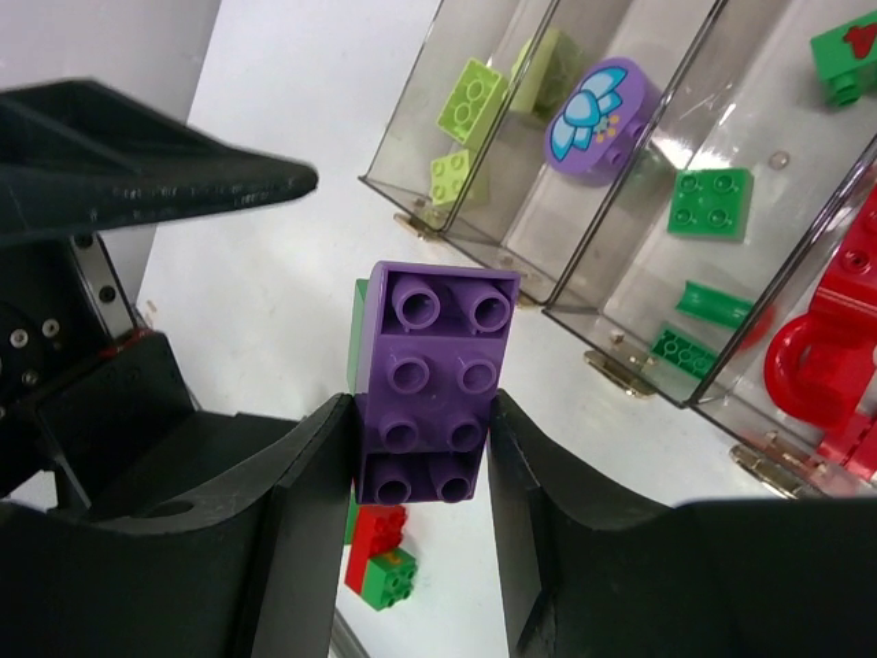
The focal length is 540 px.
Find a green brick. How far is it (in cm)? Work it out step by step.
Pixel: (710, 198)
Edges: (707, 237), (713, 170)
Size in the image = √((713 − 707)² + (237 − 170)²) = 67 px
Physical size ≈ 3.2 cm
Depth = focal length × physical size / size in the image = 540 × 3.2 / 67 = 25.8 cm
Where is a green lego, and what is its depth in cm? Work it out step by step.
Pixel: (470, 110)
Edges: (456, 139), (491, 69)
Size in the image = √((491 − 456)² + (139 − 69)²) = 78 px
Physical size ≈ 4.7 cm
Depth = focal length × physical size / size in the image = 540 × 4.7 / 78 = 32.5 cm
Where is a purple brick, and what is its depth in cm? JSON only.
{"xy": [436, 321], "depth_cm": 12.7}
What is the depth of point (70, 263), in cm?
17.2
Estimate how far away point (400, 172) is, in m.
0.36
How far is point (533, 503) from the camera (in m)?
0.07
